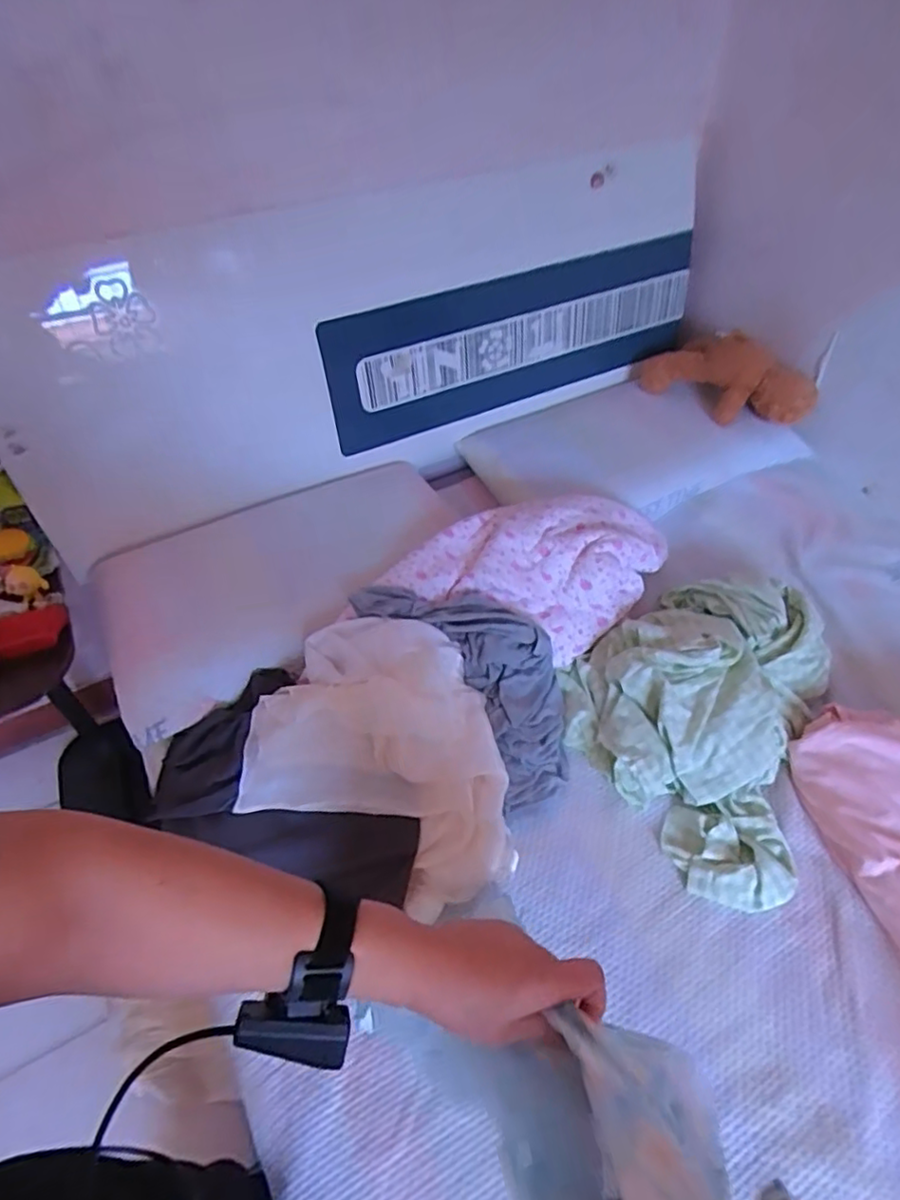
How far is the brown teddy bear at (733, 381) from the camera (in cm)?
144.2
